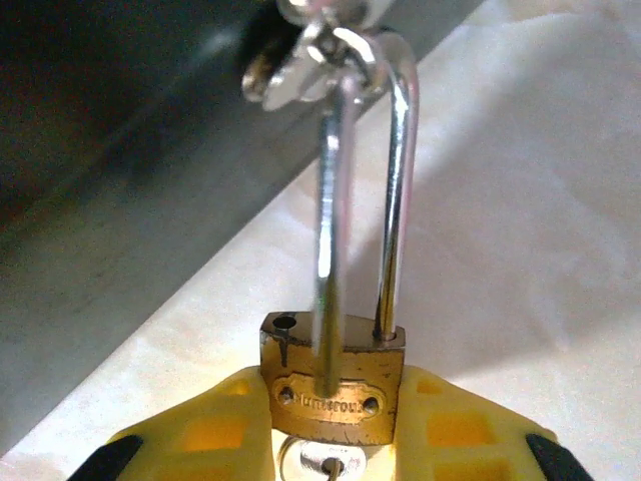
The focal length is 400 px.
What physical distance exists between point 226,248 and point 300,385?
0.132ft

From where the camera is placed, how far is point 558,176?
0.348 ft

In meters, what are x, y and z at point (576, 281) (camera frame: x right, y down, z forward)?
(0.068, 0.010, 0.103)

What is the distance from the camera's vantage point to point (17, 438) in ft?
0.30

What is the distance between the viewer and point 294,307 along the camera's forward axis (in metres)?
0.10

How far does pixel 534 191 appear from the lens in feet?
0.34

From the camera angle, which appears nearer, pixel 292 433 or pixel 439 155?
pixel 292 433

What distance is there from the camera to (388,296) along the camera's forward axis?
0.271ft

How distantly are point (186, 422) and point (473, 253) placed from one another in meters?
0.08

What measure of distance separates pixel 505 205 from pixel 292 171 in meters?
0.06

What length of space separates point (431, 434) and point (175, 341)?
6.3 cm

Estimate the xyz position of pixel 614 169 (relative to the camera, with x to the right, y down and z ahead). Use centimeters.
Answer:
(8.1, -2.1, 10.7)

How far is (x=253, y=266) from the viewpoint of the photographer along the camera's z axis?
0.10 metres

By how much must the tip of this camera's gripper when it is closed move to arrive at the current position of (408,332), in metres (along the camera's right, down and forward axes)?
(0.022, -0.013, 0.007)

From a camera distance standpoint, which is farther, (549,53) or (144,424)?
(549,53)

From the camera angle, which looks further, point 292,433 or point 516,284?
point 516,284

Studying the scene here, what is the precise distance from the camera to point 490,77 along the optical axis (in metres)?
0.11

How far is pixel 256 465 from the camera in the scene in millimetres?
57

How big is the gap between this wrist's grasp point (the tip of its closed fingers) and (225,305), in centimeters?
3.2

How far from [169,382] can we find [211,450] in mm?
42

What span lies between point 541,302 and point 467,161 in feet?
0.14

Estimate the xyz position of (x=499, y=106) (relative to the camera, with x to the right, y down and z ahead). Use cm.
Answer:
(4.9, -3.8, 10.7)

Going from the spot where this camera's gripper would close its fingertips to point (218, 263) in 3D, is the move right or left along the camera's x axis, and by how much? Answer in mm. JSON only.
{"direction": "left", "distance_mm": 26}

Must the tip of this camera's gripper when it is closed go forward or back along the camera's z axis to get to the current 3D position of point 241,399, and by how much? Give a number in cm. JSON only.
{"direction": "back", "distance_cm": 1.7}

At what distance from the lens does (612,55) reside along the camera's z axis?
11.0cm
